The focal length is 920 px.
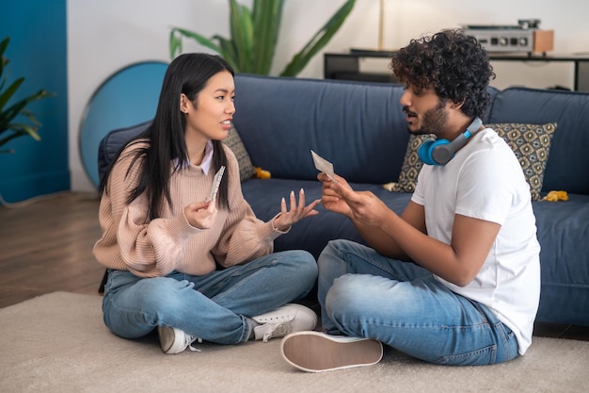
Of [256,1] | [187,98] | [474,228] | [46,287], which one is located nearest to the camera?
[474,228]

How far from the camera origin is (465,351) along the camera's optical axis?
237 cm

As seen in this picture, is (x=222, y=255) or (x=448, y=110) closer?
(x=448, y=110)

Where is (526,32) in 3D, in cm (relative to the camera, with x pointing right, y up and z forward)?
(110, 77, 437)

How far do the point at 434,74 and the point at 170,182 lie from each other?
83 centimetres

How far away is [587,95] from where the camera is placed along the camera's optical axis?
11.3 feet

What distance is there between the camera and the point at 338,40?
511 centimetres

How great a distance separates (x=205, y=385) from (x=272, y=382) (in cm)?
17

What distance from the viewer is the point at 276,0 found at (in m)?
4.89

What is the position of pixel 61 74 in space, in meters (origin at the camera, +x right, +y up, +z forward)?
(-1.43, 0.74, 5.67)

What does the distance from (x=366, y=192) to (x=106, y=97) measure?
136 inches

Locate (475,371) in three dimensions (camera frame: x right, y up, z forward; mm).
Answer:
(469, -453, 2393)

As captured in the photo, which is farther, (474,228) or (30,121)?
(30,121)

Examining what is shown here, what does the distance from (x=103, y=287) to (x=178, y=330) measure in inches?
35.3

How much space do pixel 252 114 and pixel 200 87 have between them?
113 centimetres

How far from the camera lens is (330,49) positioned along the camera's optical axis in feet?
16.9

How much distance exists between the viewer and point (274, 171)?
3.75 meters

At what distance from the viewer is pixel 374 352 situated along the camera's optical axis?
7.97 feet

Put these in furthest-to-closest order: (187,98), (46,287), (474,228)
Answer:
(46,287) > (187,98) > (474,228)

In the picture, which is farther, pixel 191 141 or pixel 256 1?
pixel 256 1

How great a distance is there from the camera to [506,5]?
470 cm

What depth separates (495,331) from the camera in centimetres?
237

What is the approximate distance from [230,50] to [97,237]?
1.30m
